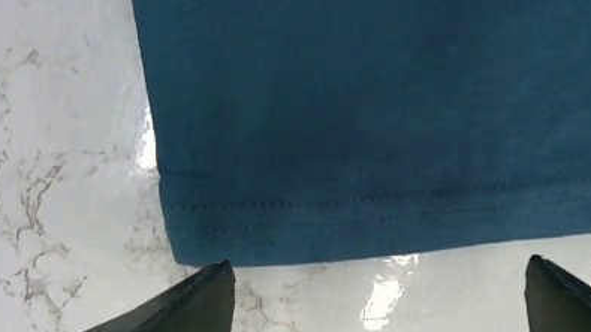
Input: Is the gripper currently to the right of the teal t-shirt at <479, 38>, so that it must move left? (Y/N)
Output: N
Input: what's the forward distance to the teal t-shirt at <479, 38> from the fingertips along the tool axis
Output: 4.7 cm from the fingertips.
